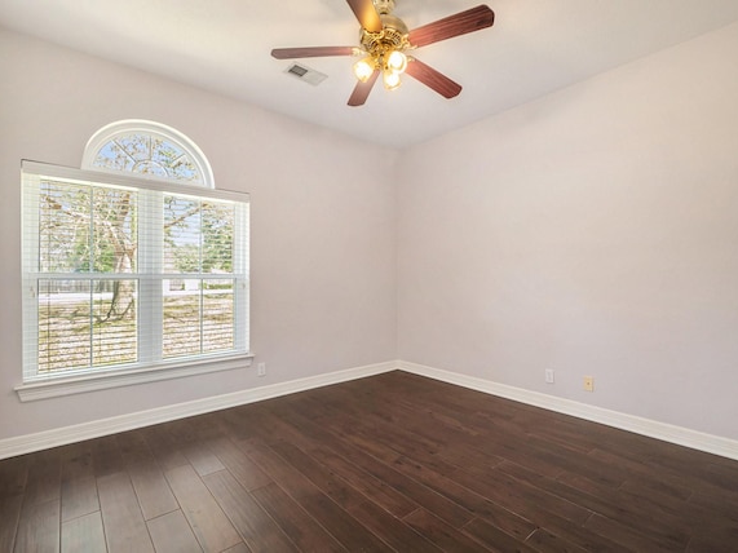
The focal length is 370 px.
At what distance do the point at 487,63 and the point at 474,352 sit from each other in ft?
8.76

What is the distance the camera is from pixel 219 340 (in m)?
3.41

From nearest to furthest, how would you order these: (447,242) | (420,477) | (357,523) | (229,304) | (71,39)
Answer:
(357,523) < (420,477) < (71,39) < (229,304) < (447,242)

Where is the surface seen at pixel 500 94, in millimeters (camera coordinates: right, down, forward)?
(1179, -1618, 3264)

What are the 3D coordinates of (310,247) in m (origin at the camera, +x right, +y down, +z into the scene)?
(-0.61, -0.31, 3.96)

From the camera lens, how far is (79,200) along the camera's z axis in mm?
2764

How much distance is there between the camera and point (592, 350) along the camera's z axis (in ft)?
9.91

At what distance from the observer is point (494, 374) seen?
372cm

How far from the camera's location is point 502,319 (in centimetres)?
366

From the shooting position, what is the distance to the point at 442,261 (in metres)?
4.25

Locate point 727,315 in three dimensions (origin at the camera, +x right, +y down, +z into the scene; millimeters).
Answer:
(2389, 263, 2396)

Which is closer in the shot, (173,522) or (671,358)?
(173,522)

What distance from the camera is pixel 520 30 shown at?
239cm

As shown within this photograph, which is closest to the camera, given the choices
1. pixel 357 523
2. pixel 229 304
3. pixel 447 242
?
pixel 357 523

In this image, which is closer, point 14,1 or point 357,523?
point 357,523

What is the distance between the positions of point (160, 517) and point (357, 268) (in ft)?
9.74

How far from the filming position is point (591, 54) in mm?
2665

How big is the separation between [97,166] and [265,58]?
1.49 meters

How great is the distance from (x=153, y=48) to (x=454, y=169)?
2.90 metres

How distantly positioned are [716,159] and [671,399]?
1.70 metres

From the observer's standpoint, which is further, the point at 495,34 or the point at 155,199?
the point at 155,199

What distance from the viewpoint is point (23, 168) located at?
2.54 meters

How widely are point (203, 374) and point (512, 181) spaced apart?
11.1ft
